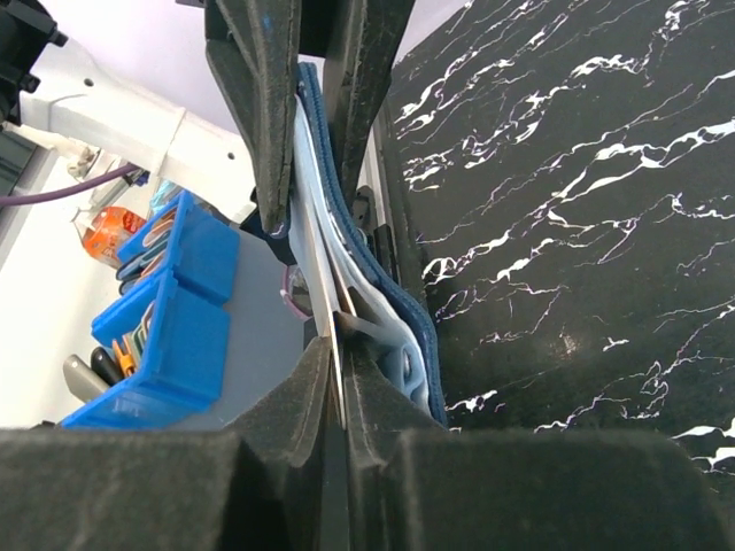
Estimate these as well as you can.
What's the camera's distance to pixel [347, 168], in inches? 5.1 in
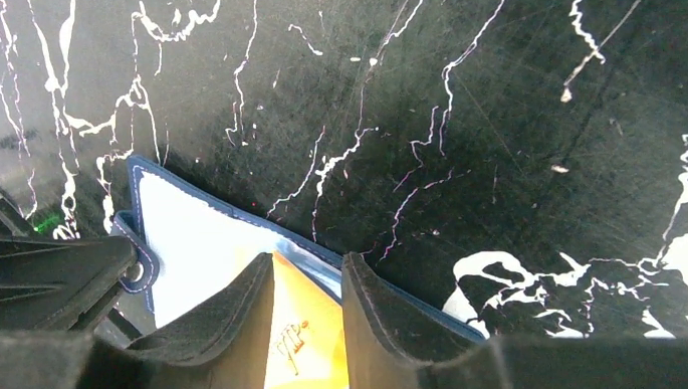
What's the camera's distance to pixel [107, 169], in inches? 8.3 in
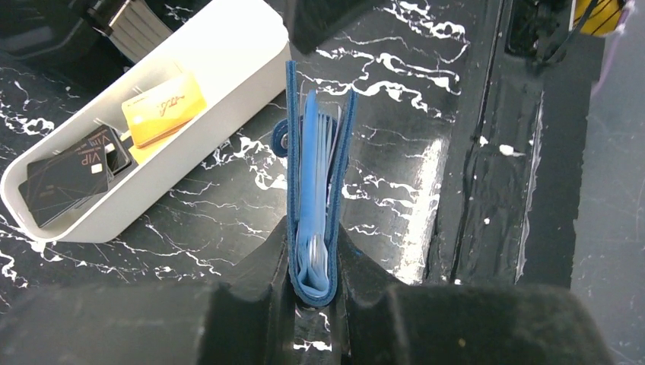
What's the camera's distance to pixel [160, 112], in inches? 14.1 in
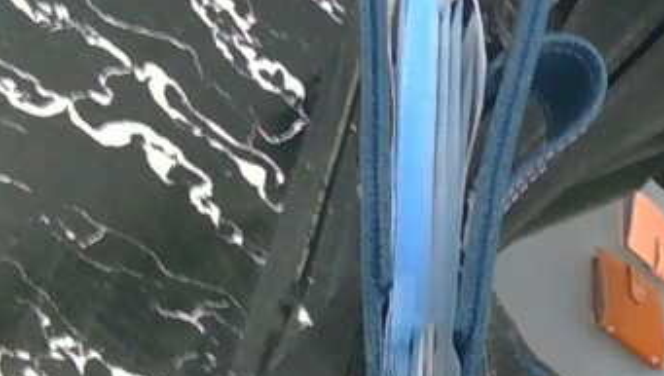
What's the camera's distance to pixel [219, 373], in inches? 17.5 in
